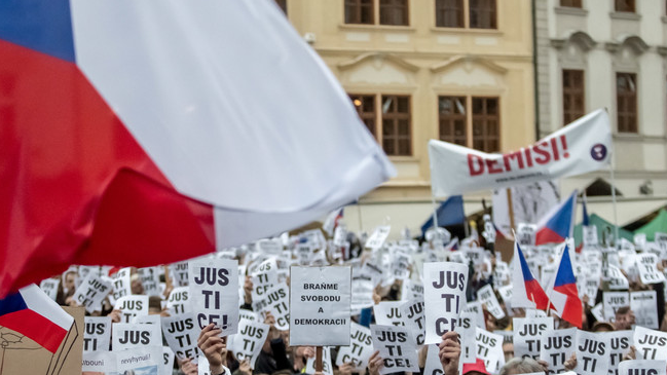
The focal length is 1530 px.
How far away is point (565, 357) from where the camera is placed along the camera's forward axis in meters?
11.8

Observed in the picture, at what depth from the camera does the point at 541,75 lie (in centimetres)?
4460

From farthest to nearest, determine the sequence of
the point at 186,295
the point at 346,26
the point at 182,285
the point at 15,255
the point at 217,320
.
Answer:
the point at 346,26 > the point at 182,285 > the point at 186,295 > the point at 217,320 > the point at 15,255

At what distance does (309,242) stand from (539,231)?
436 centimetres

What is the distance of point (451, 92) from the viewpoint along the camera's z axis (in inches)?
1712

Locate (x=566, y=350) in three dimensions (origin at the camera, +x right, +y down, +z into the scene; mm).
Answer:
(1769, 1240, 11729)

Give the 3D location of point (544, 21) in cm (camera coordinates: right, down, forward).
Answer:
(609, -482, 4456)

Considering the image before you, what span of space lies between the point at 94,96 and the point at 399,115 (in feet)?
124

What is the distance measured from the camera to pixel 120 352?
30.7 ft

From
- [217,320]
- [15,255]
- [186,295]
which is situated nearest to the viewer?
[15,255]

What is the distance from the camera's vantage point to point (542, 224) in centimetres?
2349

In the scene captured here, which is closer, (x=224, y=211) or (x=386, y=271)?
(x=224, y=211)

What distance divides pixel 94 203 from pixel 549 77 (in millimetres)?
40491

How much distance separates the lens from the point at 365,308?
1594 cm

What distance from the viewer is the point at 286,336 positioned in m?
14.0

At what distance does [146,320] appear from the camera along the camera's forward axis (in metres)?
9.74

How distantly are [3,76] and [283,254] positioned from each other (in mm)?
18422

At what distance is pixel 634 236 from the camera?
3052cm

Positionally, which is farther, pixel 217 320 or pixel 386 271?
pixel 386 271

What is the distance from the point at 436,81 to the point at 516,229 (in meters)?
18.5

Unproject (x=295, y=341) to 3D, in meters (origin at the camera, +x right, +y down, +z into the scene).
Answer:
(-0.26, 1.07, 10.66)

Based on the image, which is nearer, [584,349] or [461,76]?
[584,349]

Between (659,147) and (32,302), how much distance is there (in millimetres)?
41248
